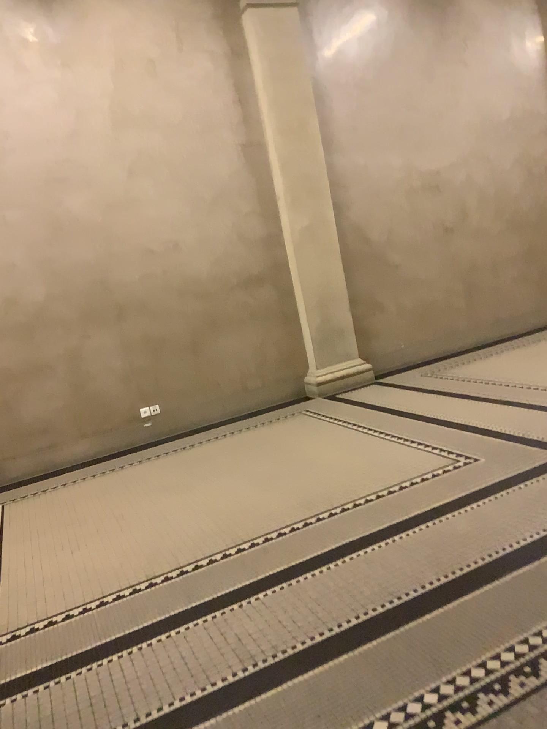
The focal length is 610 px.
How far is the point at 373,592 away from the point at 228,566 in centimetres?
81

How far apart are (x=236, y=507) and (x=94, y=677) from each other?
1.58m

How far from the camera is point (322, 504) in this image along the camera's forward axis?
3559 millimetres

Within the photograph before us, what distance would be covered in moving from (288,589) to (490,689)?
3.29 feet

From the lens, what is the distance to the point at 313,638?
7.44ft

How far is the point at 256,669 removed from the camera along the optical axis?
2.15 m

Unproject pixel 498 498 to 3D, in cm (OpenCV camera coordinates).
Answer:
(118, 74, 315)

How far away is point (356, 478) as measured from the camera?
3871mm

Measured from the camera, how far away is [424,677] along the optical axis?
77.0 inches

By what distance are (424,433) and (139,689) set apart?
296 centimetres

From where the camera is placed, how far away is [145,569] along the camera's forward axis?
313cm

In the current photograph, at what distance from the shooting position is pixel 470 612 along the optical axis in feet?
7.40

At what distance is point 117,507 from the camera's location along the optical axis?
4.17m

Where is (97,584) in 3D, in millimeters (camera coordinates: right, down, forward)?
(-888, 1152, 3072)

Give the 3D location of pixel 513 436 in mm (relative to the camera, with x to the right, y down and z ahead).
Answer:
(1630, 536, 4105)

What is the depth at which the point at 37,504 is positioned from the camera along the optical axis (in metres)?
4.60
